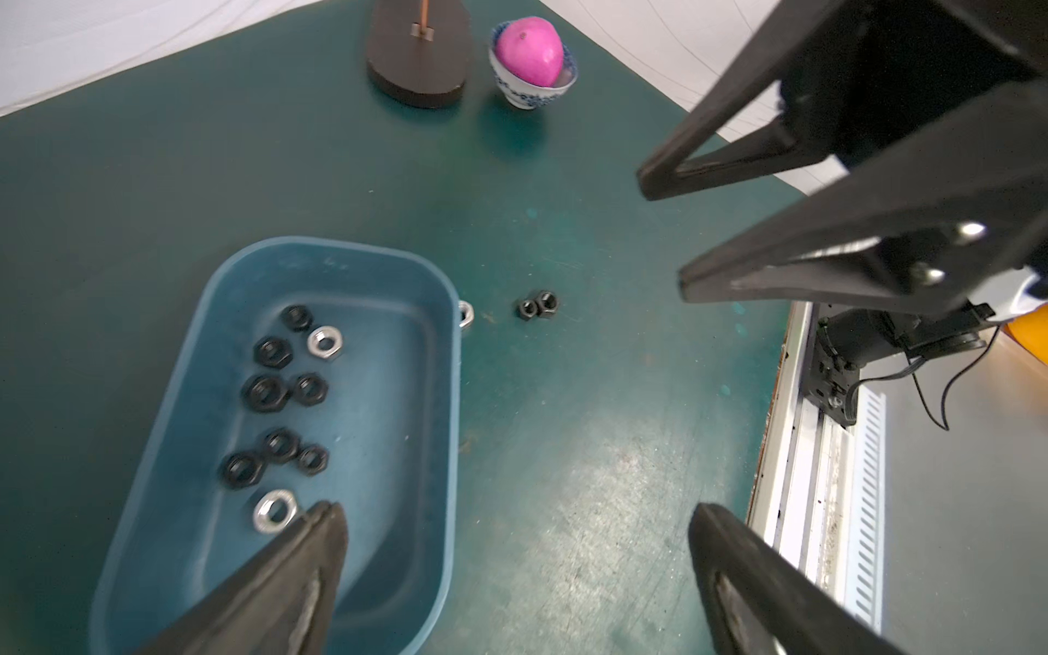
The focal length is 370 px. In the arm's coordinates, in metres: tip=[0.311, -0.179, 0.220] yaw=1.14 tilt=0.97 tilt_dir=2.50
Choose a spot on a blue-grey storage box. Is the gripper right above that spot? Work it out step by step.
Blue-grey storage box: at (452, 397)
Going straight down, the gripper lands at: (448, 521)
Offset right in the picture ≈ -0.003 m
Offset up in the picture ≈ 0.070 m
Picture right, in the arm's axes = (cos(yaw), sin(yaw)) = (cos(1.14), sin(1.14)) = (0.418, 0.909)
Picture up, in the arm's axes = (-sin(yaw), cos(yaw)) = (-0.909, 0.418)
Move = offset right * picture right + offset up * picture up = -0.003 * (0.418, 0.909) + 0.070 * (-0.909, 0.418) = (-0.065, 0.027) m
New position = tip + move = (0.311, -0.179) + (-0.065, 0.027) = (0.246, -0.152) m
Distance to move = sqrt((-0.065)^2 + 0.027^2) = 0.070 m
Lined up (within 0.02 m)? 0.070 >= 0.02, so no
